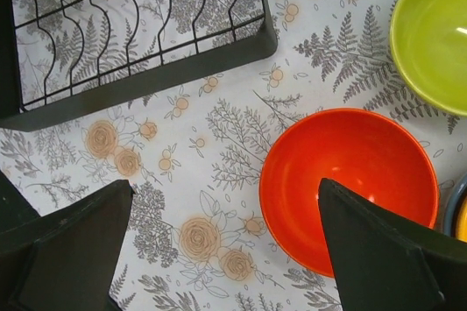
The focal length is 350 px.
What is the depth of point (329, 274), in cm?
22.5
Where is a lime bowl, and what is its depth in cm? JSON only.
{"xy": [449, 16], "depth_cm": 23.6}
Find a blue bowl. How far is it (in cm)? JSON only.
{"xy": [461, 189], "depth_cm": 21.6}
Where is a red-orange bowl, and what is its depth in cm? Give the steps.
Pixel: (356, 147)
Opposite edges: (266, 222), (421, 146)
Size in the image = sqrt((421 - 266)**2 + (222 - 146)**2) = 173 px
Physical size ~ 11.2 cm
Distance from the camera = focal length * physical size / size in the image = 350 * 11.2 / 173 = 22.7 cm
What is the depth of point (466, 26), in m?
0.235
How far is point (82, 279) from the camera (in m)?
0.101
